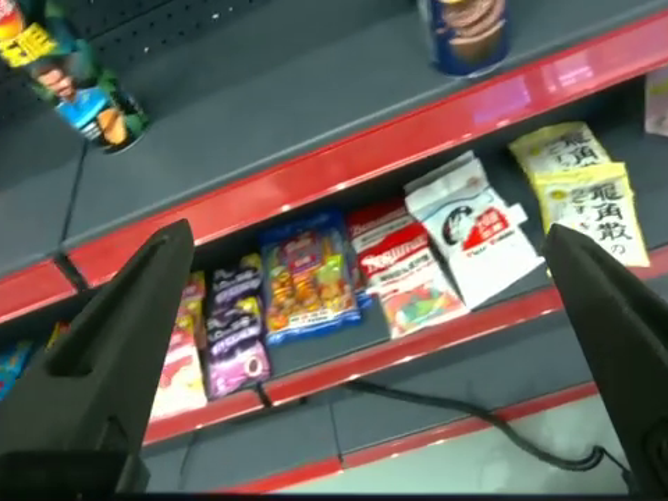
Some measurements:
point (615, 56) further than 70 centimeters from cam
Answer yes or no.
No
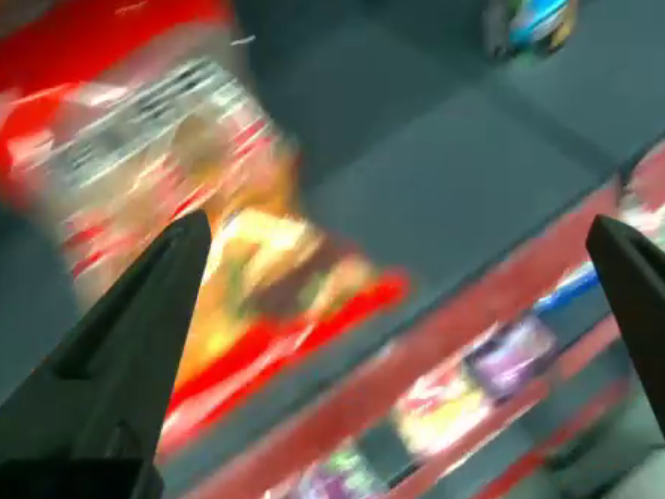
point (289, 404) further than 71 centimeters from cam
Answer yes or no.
No
